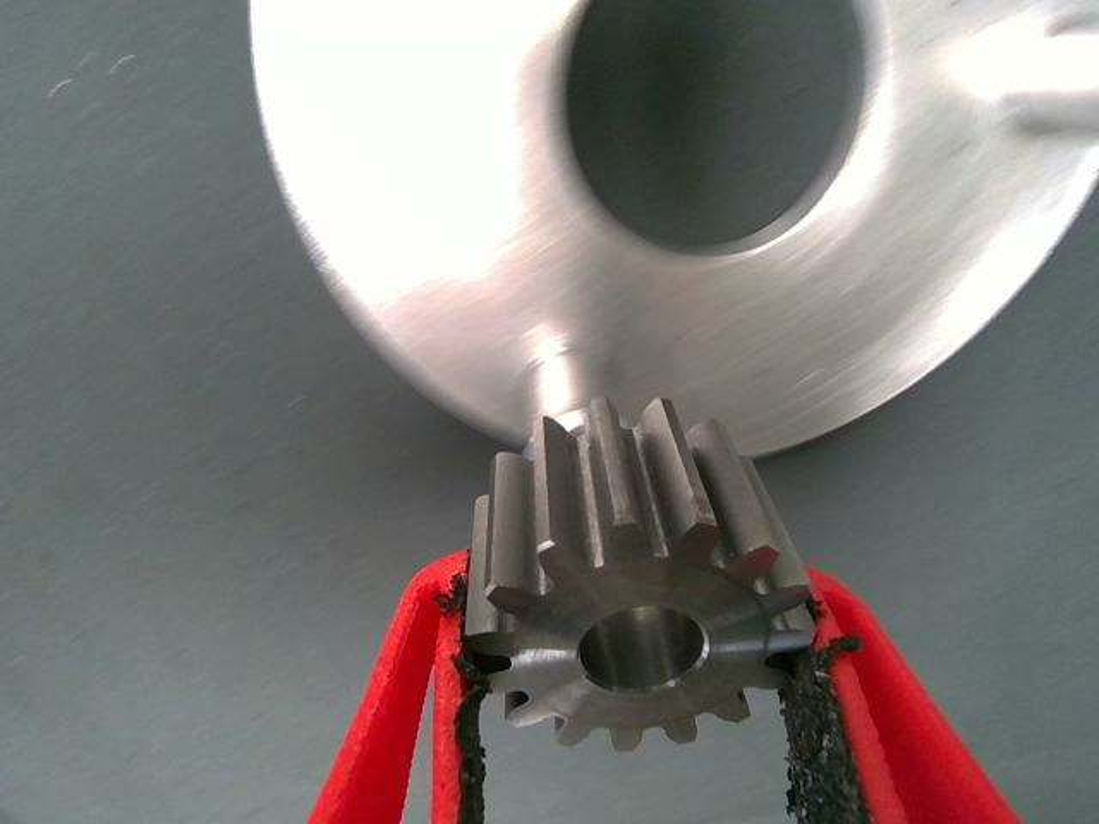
the small silvery planetary gear width (real) (cm) ... 3.9
